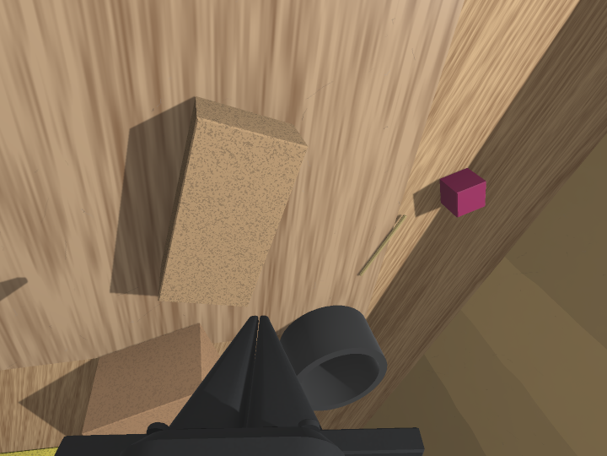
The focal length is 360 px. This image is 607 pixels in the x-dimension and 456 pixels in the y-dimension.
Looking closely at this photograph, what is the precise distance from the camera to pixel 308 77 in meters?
0.213

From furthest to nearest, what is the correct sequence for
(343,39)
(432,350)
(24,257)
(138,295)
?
1. (432,350)
2. (138,295)
3. (24,257)
4. (343,39)

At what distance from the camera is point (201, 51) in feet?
0.627

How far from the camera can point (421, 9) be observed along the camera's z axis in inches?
8.17

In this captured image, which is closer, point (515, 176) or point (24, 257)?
point (24, 257)

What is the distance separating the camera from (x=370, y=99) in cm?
23.0

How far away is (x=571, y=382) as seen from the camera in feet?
1.585

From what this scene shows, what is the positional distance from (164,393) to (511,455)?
536mm

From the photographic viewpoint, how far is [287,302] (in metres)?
0.317

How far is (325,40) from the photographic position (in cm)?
20.4

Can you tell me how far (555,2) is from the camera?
0.746ft

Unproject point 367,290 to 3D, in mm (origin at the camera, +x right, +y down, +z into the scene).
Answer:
(60, 58, 335)

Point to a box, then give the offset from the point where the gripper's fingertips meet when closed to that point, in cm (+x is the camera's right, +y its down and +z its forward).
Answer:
[228,203], offset (-2.6, -4.7, 7.1)

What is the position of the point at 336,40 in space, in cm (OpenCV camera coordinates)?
(1.9, -10.7, 20.5)

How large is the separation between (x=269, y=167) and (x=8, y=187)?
0.491ft

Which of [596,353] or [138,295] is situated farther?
[596,353]

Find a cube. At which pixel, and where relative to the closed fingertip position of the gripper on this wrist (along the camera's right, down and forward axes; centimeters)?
(463, 192), offset (13.4, -6.0, 13.3)

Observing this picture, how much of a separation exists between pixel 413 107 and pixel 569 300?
43.6 centimetres

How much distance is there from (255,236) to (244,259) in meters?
0.018
